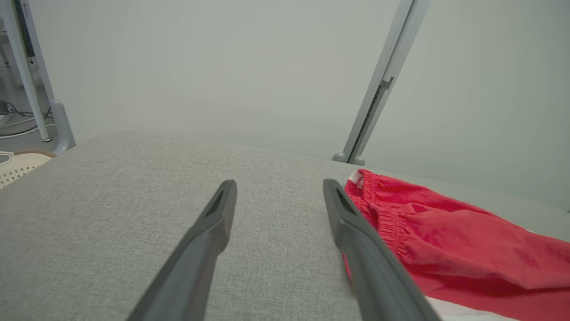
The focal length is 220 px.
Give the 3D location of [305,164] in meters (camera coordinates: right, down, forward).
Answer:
(0.037, -0.009, 0.378)

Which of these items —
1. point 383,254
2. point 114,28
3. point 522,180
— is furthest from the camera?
point 522,180

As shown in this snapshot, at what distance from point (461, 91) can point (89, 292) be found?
0.876 metres

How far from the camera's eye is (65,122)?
2.386ft

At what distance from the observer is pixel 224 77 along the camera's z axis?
63.8 centimetres

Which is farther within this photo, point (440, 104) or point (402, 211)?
point (440, 104)

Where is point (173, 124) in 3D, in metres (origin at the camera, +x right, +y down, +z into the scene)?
(-0.365, -0.153, 0.725)

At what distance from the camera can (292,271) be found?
7.68 inches

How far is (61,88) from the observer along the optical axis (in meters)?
0.672

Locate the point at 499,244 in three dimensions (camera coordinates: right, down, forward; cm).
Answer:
(22.8, 7.8, 21.9)

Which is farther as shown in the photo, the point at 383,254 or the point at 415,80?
the point at 415,80

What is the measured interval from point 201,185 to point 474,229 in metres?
0.316

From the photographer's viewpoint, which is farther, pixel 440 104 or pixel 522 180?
pixel 522 180

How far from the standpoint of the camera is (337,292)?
18.6 cm

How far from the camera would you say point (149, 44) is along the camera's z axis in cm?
59.8

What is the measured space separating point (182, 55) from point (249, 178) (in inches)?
20.13

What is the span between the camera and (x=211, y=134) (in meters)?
0.738

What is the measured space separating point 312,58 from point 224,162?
0.436 metres

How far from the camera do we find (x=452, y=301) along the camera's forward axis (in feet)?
0.640

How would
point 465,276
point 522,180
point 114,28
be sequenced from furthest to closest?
1. point 522,180
2. point 114,28
3. point 465,276

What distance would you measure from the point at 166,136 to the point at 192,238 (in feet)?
1.255

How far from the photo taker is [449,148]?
72.2 centimetres

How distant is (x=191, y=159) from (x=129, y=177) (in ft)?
0.272
